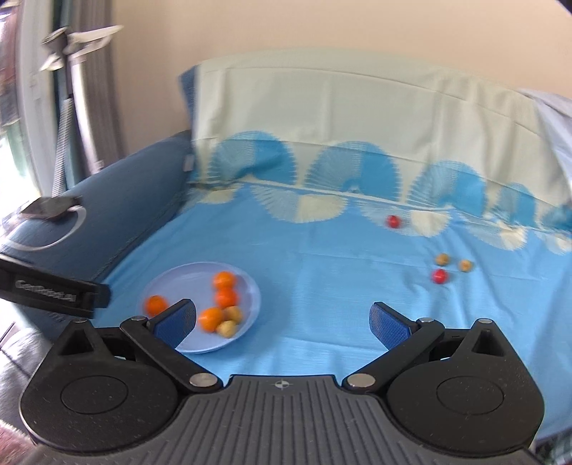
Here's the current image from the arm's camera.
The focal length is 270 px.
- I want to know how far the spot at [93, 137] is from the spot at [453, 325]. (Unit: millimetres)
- 1148 millimeters
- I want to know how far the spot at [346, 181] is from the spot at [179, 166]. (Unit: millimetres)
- 469 millimeters
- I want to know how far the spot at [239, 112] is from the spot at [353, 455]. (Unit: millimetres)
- 770 millimeters
